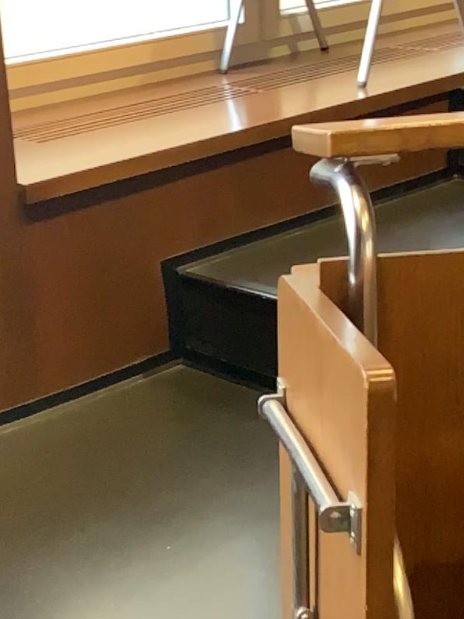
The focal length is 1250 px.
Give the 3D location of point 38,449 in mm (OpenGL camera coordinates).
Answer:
(-371, -267, -2364)

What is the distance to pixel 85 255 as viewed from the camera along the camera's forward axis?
252 centimetres

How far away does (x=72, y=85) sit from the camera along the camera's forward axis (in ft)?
10.4

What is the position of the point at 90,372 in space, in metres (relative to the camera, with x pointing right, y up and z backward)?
(-0.30, -0.13, -2.61)

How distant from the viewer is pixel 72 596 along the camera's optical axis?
1.86m

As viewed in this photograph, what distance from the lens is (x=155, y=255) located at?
2666mm

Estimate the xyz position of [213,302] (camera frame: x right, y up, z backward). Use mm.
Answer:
(-38, 14, -2580)

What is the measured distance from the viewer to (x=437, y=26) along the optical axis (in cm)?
397

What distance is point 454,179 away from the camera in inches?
134

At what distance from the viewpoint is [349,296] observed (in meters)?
1.09

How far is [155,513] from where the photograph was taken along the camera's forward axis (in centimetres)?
212

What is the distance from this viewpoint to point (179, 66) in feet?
11.2
